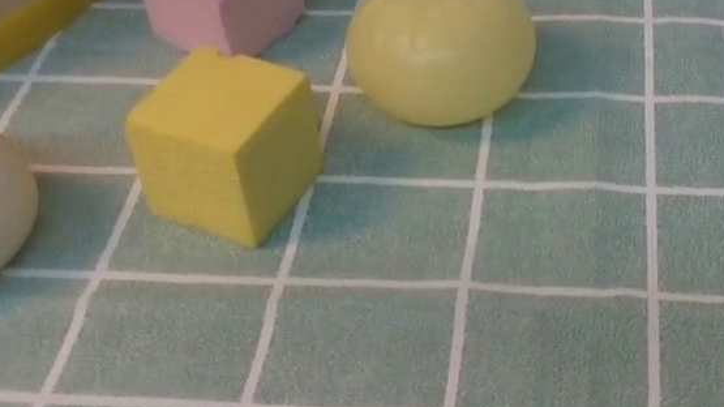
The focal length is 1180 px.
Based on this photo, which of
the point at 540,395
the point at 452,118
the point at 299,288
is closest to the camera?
the point at 540,395

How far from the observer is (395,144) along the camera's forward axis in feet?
1.130

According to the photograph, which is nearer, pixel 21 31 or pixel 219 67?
pixel 219 67

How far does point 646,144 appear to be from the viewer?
0.333 m

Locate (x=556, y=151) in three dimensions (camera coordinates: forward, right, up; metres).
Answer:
(0.334, 0.055, 0.015)

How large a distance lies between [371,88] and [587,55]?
0.073m

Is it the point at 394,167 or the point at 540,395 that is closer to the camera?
the point at 540,395

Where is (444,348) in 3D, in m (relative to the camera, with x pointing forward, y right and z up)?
(0.290, 0.020, -0.036)

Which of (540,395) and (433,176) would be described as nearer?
(540,395)

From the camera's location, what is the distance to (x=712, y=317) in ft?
0.939

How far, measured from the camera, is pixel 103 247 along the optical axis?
1.077 feet

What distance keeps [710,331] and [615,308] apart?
24 millimetres

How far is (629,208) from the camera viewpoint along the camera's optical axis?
0.316 meters

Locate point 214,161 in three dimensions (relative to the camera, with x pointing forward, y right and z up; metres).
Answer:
(0.302, -0.037, 0.011)

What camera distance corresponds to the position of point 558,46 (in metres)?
0.368

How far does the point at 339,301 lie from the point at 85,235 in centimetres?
7.6

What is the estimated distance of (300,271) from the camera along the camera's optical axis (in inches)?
12.34

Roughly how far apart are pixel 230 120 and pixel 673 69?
139mm

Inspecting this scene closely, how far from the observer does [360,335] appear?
11.65 inches

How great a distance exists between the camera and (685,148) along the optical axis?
0.330m

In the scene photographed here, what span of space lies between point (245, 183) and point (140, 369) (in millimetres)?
52

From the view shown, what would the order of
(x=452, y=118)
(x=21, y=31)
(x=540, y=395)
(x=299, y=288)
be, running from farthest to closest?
(x=21, y=31), (x=452, y=118), (x=299, y=288), (x=540, y=395)

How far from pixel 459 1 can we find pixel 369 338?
9.9 cm
